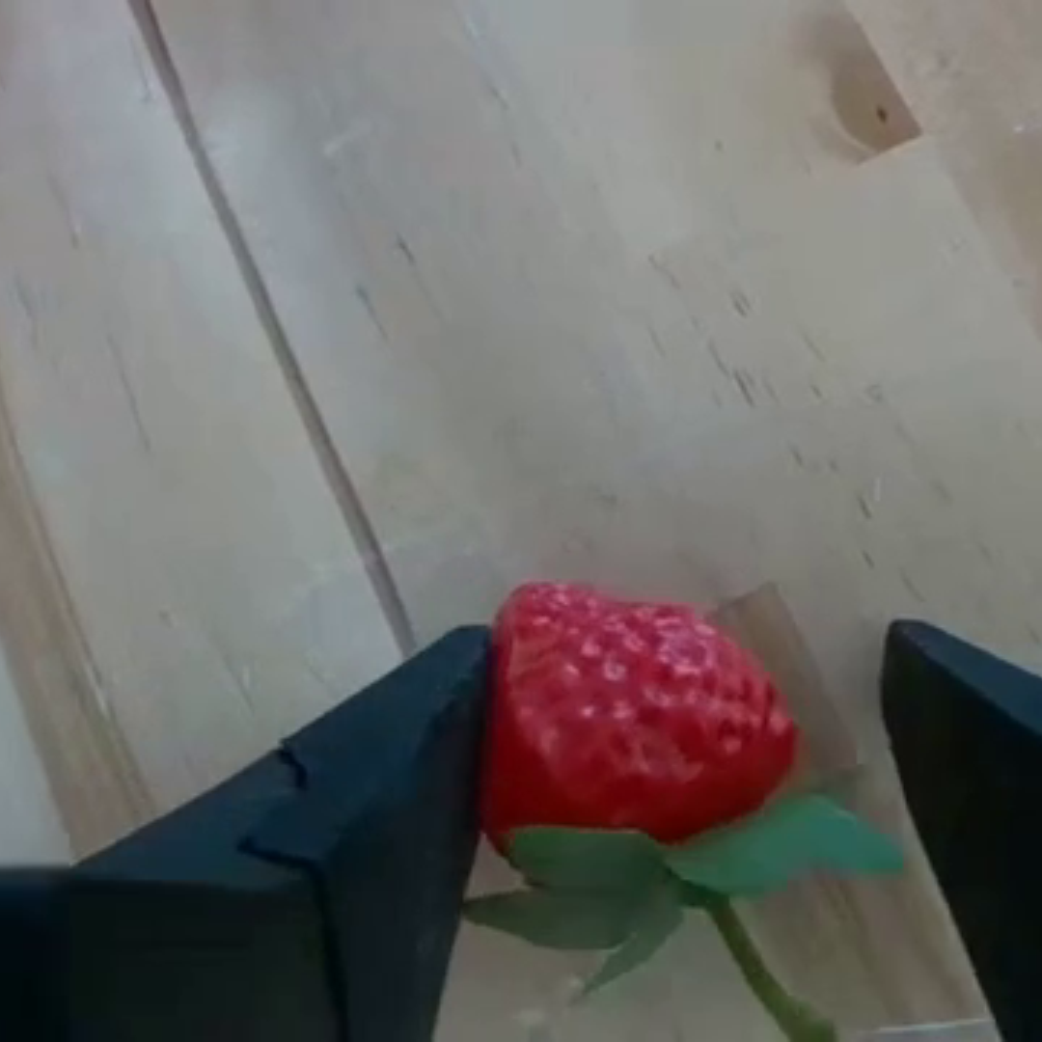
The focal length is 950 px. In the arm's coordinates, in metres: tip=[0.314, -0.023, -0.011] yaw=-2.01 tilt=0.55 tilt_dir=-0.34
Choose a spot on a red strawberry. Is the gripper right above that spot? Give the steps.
Red strawberry: at (626, 710)
Spot straight below the gripper: (711, 678)
Error right in the picture ≈ -0.008 m
Error up in the picture ≈ -0.004 m
Picture right, in the arm's axes = (cos(yaw), sin(yaw)) = (cos(-2.01), sin(-2.01)) = (-0.425, -0.905)
Picture up, in the arm's axes = (-sin(yaw), cos(yaw)) = (0.905, -0.425)
Move = error right × picture right + error up × picture up = -0.008 × (-0.425, -0.905) + (-0.004) × (0.905, -0.425) = (0.000, 0.009) m
Target = tip + move = (0.314, -0.023) + (0.000, 0.009) = (0.314, -0.014) m
Length of the move = √(0.000² + 0.009²) = 0.009 m
Lined up (within 0.02 m)? 0.009 < 0.02, so yes
